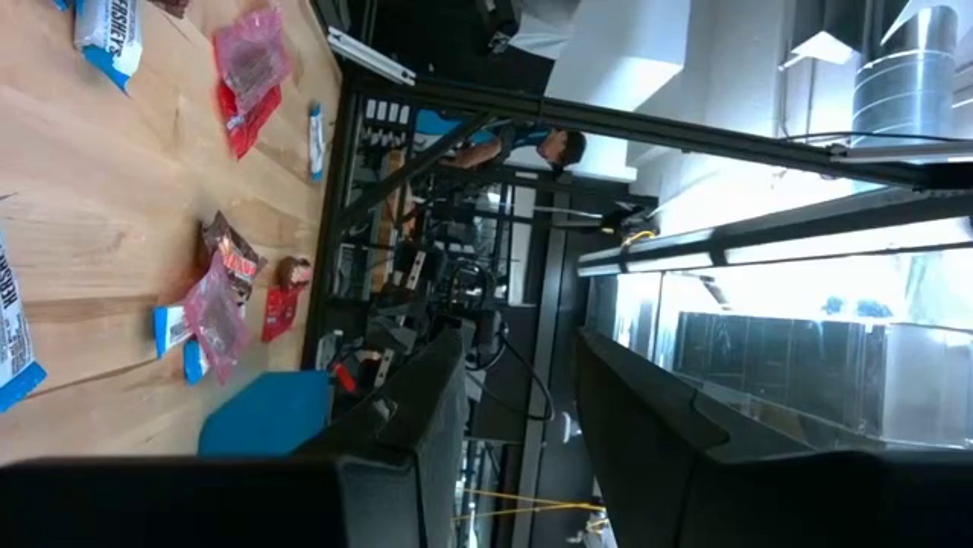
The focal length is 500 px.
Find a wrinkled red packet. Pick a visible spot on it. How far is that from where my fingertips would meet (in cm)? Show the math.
Where the fingertips would meet: pixel (532, 356), depth ≈ 10.9 cm
Wrinkled red packet: pixel (282, 299), depth ≈ 57.5 cm
Forward = object depth − fingertip depth = 57.5 − 10.9 = 46.6 cm
Right of the fingertips ≈ -24.6 cm
Down from the fingertips ≈ 1.3 cm
Distance = √(forward² + right² + down²) = √(46.6² + (-24.6)² + 1.3²) = 52.7 cm
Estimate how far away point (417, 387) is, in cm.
7.5
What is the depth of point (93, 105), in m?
0.243
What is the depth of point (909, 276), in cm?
161.2
